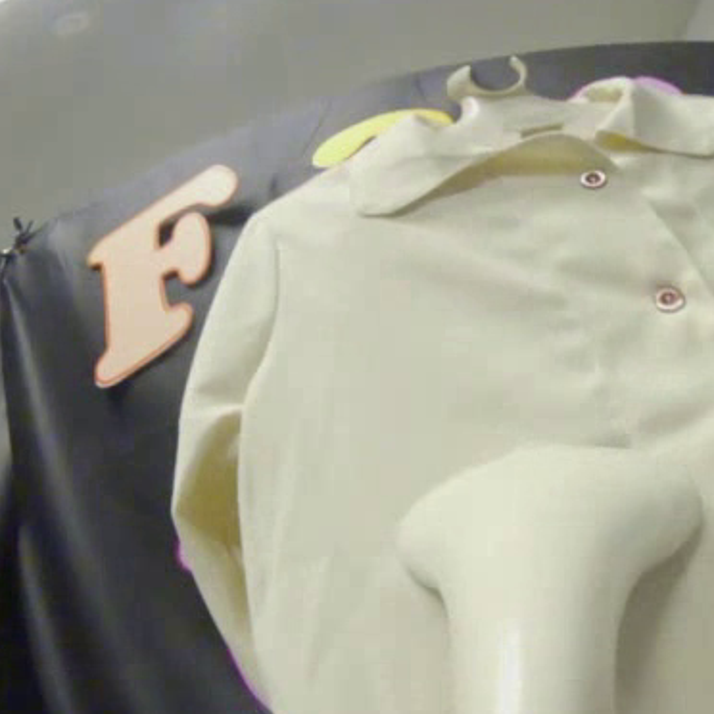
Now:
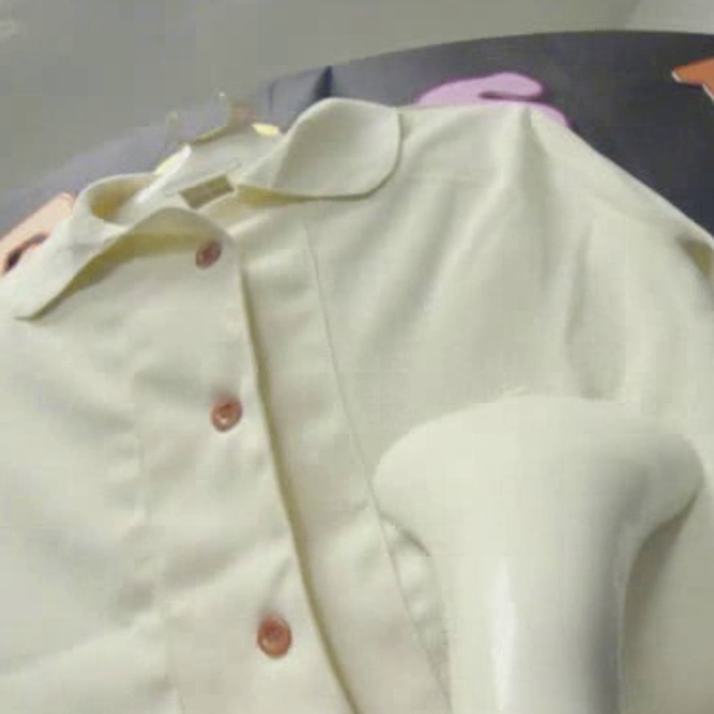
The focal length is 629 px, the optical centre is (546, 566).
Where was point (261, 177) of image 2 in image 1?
[620, 126]
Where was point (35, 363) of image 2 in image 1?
[418, 250]
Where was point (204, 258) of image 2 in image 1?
[592, 181]
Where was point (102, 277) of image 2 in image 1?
[470, 187]
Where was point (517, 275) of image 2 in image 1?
out of view
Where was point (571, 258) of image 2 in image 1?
out of view
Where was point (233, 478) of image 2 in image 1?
[699, 351]
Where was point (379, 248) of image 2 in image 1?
out of view
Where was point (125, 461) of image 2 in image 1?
[570, 333]
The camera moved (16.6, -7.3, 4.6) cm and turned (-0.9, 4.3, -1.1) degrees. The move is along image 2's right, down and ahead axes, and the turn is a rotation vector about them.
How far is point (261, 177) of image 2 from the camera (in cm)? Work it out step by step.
Match in image 1: (620, 126)
Lens distortion: too large to triangulate
Estimated depth ~ 22.7 cm
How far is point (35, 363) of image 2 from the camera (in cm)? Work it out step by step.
Match in image 1: (418, 250)
Lens distortion: too large to triangulate
Estimated depth ~ 22.0 cm
